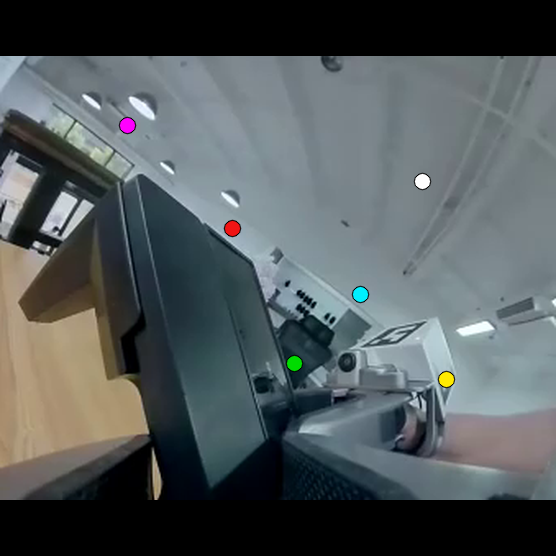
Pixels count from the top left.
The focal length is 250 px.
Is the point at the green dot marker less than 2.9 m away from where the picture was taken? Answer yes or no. yes
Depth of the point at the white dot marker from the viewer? 3.34 m
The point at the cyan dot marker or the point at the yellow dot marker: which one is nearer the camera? the point at the yellow dot marker
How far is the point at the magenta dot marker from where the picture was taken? 5.36 m
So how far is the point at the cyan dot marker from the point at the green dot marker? 4.52 m
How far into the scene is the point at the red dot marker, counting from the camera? 6.91 m
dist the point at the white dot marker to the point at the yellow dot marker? 3.95 m
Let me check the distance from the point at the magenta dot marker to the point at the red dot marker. 4.03 m
